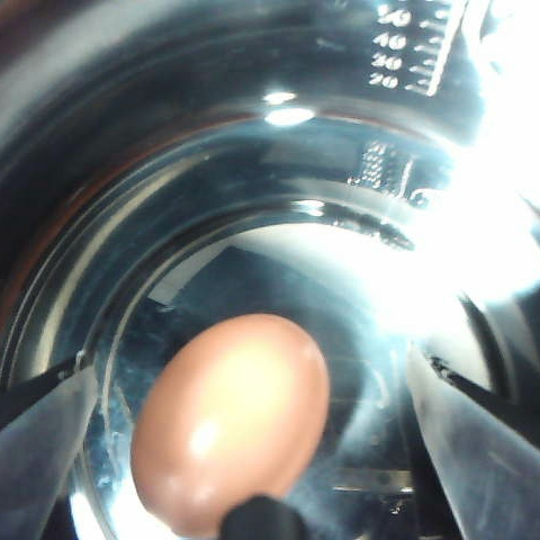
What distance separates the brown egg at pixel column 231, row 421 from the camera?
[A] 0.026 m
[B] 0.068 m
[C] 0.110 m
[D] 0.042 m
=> [C] 0.110 m
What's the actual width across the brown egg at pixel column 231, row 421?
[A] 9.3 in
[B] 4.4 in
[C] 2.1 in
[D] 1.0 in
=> [C] 2.1 in
